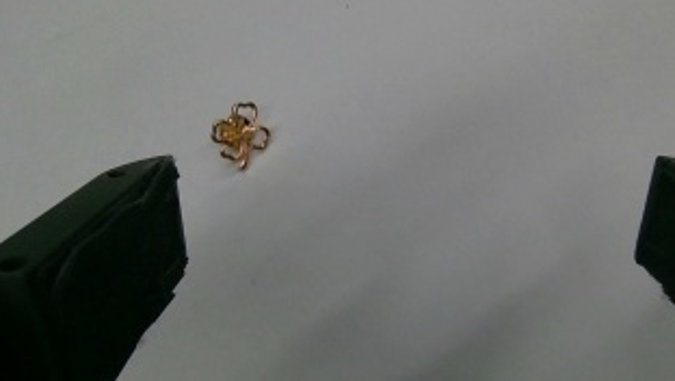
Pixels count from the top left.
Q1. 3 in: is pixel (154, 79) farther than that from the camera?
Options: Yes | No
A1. Yes

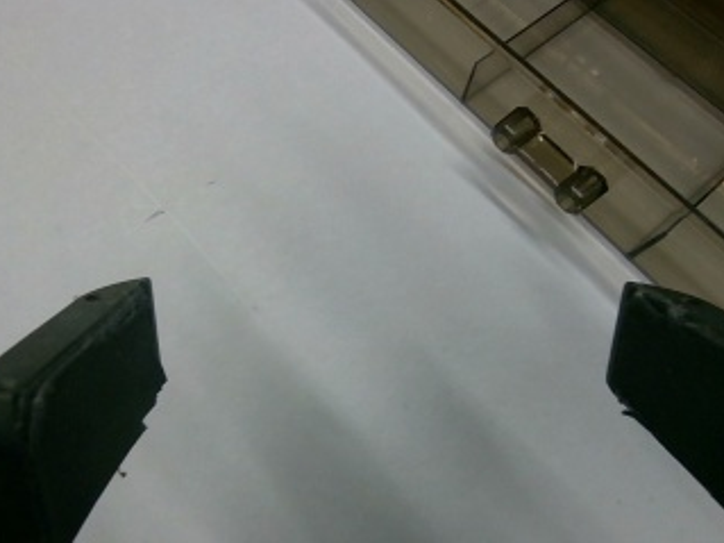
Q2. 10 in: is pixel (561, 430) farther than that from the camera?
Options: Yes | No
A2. No

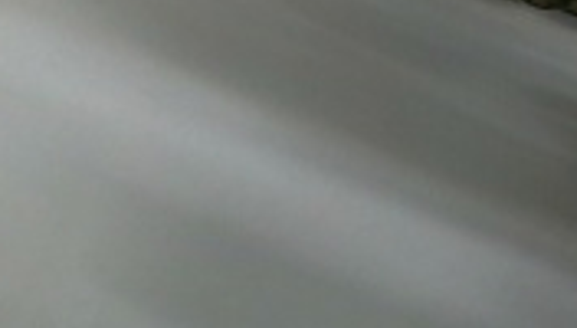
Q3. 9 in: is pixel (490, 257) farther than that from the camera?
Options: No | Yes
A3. No

